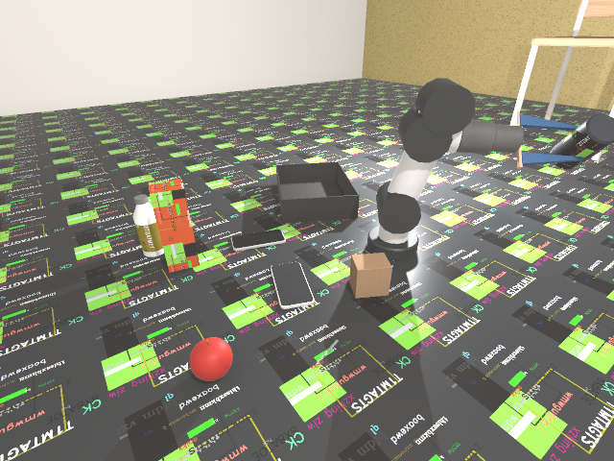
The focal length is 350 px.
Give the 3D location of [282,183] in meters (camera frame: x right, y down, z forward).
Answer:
(-0.091, -0.174, 1.297)

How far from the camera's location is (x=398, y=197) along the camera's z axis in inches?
31.08

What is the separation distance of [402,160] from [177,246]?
0.553 metres

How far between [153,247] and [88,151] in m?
1.133

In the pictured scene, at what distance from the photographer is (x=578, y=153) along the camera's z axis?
0.720m

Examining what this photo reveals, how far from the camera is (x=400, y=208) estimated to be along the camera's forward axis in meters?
0.803

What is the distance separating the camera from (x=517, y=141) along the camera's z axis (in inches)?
28.47

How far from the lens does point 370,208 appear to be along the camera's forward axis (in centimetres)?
111.7

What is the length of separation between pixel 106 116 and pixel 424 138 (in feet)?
7.809

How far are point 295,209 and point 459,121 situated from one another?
498 millimetres

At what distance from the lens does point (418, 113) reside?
0.734m

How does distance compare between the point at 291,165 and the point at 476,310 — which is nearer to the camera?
the point at 476,310

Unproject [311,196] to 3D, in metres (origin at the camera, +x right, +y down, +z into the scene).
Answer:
(0.015, -0.117, 1.197)

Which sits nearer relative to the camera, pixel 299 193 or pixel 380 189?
pixel 380 189

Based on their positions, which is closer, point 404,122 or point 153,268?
point 404,122

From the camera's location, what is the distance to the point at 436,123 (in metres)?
0.700

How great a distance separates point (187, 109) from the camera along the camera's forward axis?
8.344 feet
